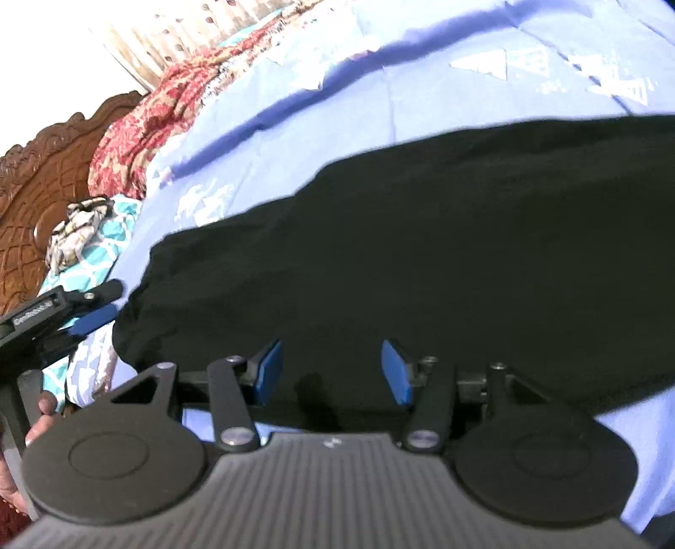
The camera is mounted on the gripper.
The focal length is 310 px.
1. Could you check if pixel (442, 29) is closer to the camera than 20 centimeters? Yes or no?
no
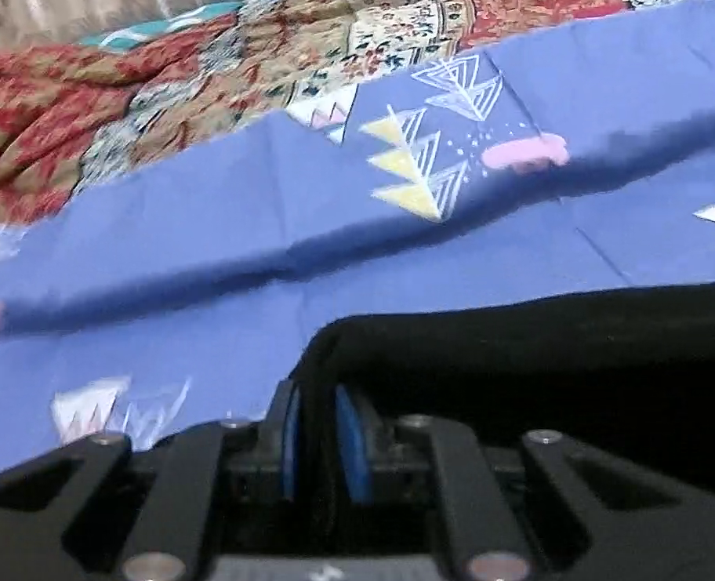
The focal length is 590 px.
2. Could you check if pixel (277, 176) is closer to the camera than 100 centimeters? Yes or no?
yes
